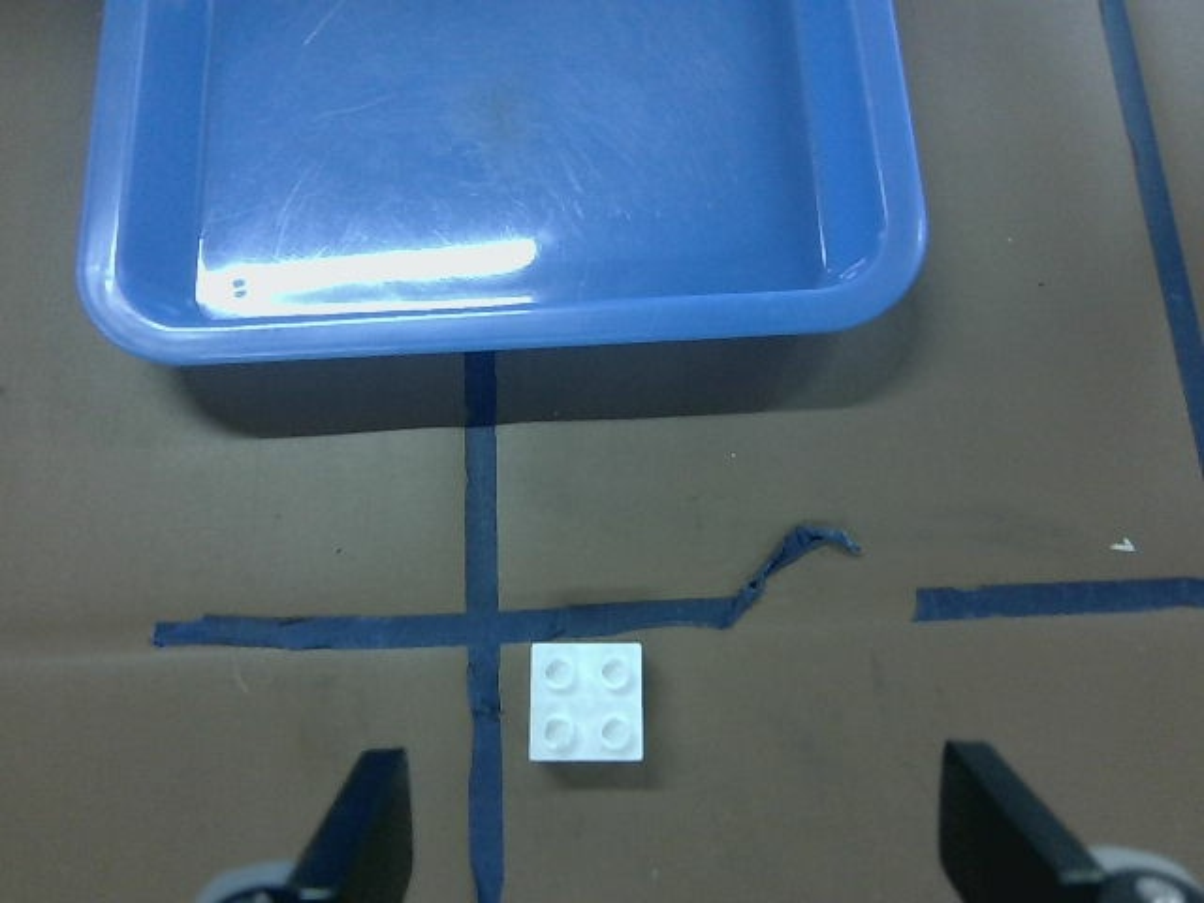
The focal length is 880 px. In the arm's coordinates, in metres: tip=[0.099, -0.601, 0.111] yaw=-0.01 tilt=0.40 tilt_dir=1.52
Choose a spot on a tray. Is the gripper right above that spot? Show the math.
Tray: pixel (490, 332)
Spot straight below the gripper: (646, 749)
Offset right in the picture ~ -0.043 m
Offset up in the picture ~ 0.119 m
Picture right, in the arm's axes = (cos(yaw), sin(yaw)) = (cos(-0.01), sin(-0.01)) = (1.000, -0.010)
Picture up, in the arm's axes = (-sin(yaw), cos(yaw)) = (0.010, 1.000)
Move = offset right * picture right + offset up * picture up = -0.043 * (1.000, -0.010) + 0.119 * (0.010, 1.000) = (-0.042, 0.119) m
Target = tip + move = (0.099, -0.601) + (-0.042, 0.119) = (0.057, -0.482) m
Distance to move = sqrt((-0.042)**2 + 0.119**2) = 0.126 m
Lined up (within 0.02 m)? 0.126 >= 0.02, so no
